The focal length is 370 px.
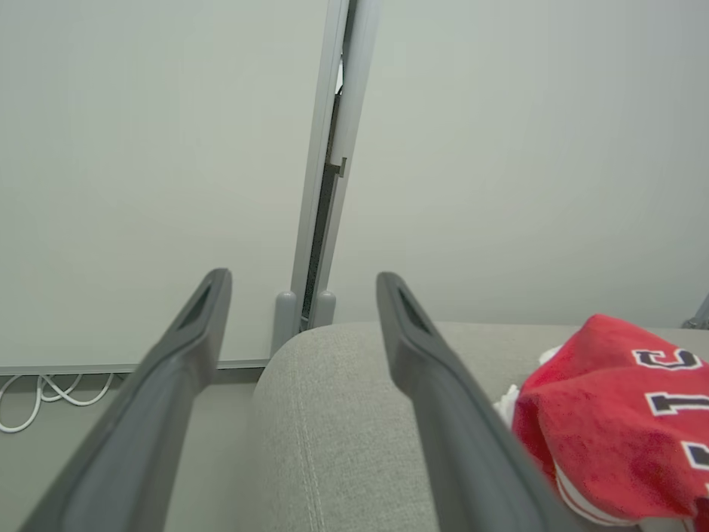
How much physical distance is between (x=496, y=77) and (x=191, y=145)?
0.519m

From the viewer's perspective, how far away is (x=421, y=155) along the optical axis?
0.670 m

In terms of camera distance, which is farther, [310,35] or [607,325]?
[310,35]

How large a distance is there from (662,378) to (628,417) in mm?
39

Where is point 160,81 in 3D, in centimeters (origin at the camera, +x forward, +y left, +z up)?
(49.0, 27.5, 26.4)

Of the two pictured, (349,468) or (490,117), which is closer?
(349,468)

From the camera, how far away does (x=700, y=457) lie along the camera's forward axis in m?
0.181

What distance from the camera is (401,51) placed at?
581 millimetres

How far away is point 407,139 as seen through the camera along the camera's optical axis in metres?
0.649

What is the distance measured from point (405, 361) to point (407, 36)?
623 millimetres

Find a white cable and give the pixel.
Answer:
(45,396)

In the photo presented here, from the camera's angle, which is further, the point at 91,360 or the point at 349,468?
the point at 91,360

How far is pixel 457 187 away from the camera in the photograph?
722 millimetres

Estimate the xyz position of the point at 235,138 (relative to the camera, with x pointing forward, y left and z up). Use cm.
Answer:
(55.7, 18.6, 20.0)

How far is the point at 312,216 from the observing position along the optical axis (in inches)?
25.89

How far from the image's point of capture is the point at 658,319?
112.2 centimetres

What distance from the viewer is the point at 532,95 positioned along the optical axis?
68.4cm

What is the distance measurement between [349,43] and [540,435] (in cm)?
56.0

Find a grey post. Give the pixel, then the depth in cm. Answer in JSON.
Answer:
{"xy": [316, 181], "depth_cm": 63.3}
